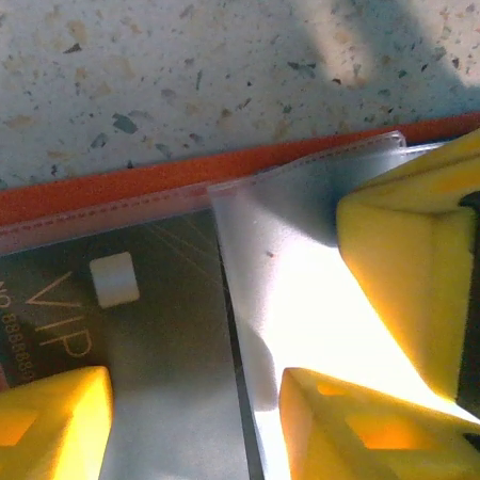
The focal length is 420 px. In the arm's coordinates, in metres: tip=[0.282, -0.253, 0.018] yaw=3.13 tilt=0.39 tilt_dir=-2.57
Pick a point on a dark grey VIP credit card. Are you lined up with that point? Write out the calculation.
Dark grey VIP credit card: at (113, 301)
Where the gripper would land: (187, 378)
Offset right in the image ≈ -0.016 m
Offset up in the image ≈ 0.022 m
Image right, in the arm's axes = (cos(yaw), sin(yaw)) = (cos(3.13), sin(3.13)) = (-1.000, 0.012)
Image up, in the arm's axes = (-sin(yaw), cos(yaw)) = (-0.012, -1.000)
Move = offset right × image right + offset up × image up = -0.016 × (-1.000, 0.012) + 0.022 × (-0.012, -1.000) = (0.016, -0.022) m
Target = tip + move = (0.282, -0.253) + (0.016, -0.022) = (0.298, -0.275) m
Length of the move = √(0.016² + (-0.022)²) = 0.027 m
Lined up (within 0.02 m)? 0.027 ≥ 0.02, so no
